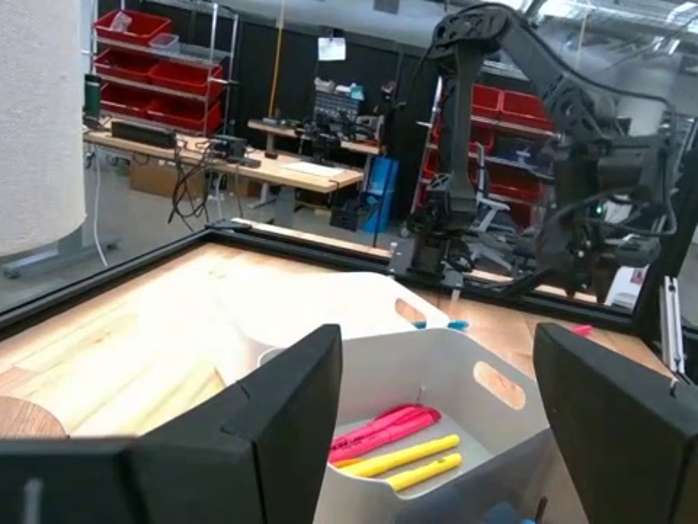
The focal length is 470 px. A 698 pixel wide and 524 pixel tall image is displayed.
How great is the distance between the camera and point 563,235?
55.4cm

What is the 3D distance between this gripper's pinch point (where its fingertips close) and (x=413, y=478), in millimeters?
268

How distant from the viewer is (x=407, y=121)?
177.71 inches

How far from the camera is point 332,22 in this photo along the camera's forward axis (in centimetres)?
452.2

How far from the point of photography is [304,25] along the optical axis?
14.878 feet

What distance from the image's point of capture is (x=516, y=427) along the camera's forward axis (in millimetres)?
364

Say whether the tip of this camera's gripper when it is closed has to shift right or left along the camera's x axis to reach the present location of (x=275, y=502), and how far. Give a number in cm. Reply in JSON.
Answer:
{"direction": "left", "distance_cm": 3.2}

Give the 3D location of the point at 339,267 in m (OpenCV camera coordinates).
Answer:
(-0.014, 0.009, 0.799)

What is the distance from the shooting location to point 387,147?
4536 millimetres

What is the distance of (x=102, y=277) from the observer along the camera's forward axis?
583mm

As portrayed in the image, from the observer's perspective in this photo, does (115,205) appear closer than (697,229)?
No

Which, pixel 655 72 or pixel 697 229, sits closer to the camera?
pixel 697 229

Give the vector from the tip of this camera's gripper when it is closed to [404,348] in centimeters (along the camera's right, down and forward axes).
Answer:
(2.7, 5.5, 29.8)

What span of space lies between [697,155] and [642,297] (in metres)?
0.229

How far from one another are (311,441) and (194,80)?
199.87 inches

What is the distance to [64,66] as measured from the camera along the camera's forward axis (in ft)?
0.688

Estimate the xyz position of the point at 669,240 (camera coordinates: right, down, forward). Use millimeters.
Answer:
(495, -33, 675)

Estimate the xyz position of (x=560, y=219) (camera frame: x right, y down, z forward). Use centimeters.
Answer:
(26.1, -5.3, 55.7)

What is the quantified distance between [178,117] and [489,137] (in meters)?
2.987

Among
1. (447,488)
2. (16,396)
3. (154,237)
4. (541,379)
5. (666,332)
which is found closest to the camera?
(541,379)

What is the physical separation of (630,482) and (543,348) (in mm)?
34

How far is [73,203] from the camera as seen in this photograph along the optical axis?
23.6 cm

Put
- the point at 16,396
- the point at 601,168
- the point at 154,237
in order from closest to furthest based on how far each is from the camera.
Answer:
the point at 16,396
the point at 601,168
the point at 154,237

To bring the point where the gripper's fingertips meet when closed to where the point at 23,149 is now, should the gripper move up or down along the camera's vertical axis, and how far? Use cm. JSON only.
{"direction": "up", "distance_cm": 6.4}

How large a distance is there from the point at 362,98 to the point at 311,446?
4830 millimetres

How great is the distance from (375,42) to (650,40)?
8.316ft

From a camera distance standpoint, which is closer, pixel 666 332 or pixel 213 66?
pixel 666 332
